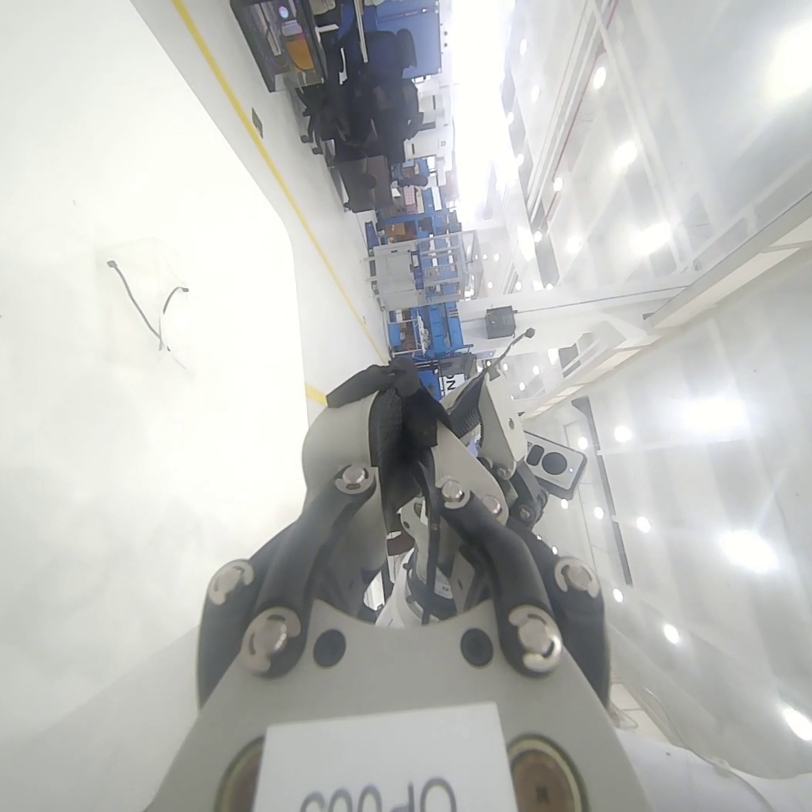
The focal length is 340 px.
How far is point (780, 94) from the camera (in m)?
3.325
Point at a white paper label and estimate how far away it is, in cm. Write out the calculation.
Pixel: (436, 760)
Edges: (263, 757), (506, 757)
Size in the image = 506 − 263 = 243 px
Real size ≈ 3.4 cm
Distance = focal length × real size ÷ size in the image = 340 × 3.4 ÷ 243 = 4.8 cm
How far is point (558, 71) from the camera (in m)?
5.179
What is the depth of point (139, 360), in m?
0.292
